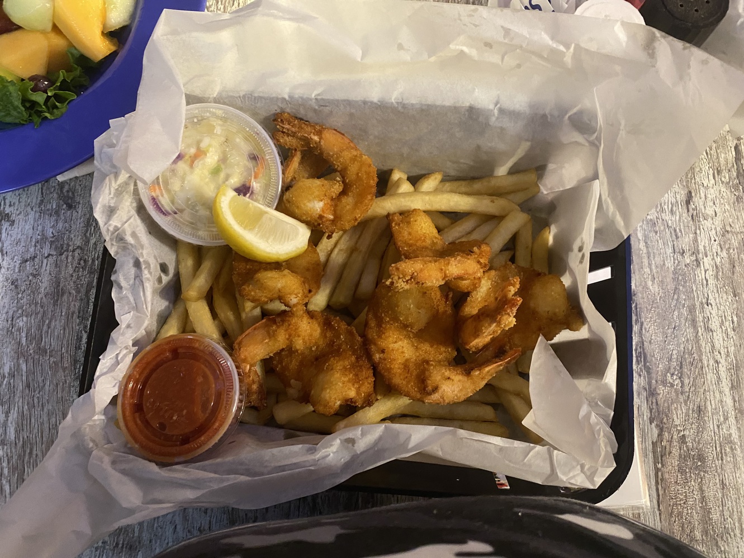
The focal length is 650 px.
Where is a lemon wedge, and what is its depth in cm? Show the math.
Pixel: (257, 228)
Endpoints: (212, 206), (303, 251)
Apparent size = √((303 - 212)² + (251 - 206)²) = 102 px
True size ≈ 5.0 cm
Depth = focal length × true size / apparent size = 650 × 5.0 / 102 = 31.9 cm
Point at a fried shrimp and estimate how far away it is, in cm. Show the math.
Pixel: (422, 346)
Endpoints: (370, 301), (474, 392)
Apparent size = √((474 - 370)² + (392 - 301)²) = 138 px
True size ≈ 6.9 cm
Depth = focal length × true size / apparent size = 650 × 6.9 / 138 = 32.5 cm
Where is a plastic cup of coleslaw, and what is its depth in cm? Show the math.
Pixel: (213, 169)
Endpoints: (161, 225), (259, 124)
Apparent size = √((259 - 161)² + (225 - 124)²) = 141 px
True size ≈ 7.4 cm
Depth = focal length × true size / apparent size = 650 × 7.4 / 141 = 34.1 cm
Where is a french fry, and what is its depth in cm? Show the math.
Pixel: (439, 204)
Endpoints: (372, 204), (515, 204)
Apparent size = 515 - 372 = 143 px
True size ≈ 7.7 cm
Depth = focal length × true size / apparent size = 650 × 7.7 / 143 = 35.0 cm
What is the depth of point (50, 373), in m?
0.369
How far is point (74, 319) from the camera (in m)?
0.376
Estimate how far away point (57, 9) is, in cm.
38.4
